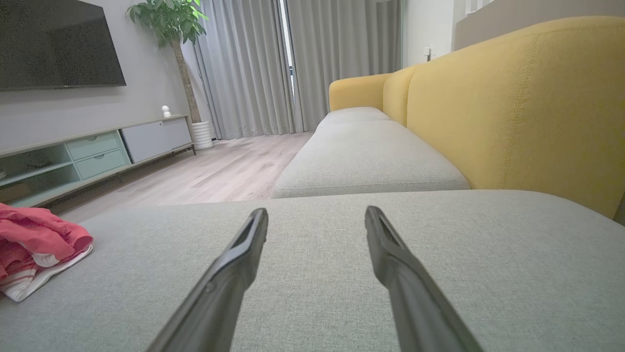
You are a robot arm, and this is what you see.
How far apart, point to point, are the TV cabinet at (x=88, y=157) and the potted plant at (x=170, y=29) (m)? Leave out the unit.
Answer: 1.90
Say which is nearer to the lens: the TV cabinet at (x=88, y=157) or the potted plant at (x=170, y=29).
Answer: TV cabinet
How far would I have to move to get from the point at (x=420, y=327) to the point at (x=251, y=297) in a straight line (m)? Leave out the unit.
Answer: 0.23
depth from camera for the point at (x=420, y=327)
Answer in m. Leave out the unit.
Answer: 0.06
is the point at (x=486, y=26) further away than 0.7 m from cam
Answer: Yes.
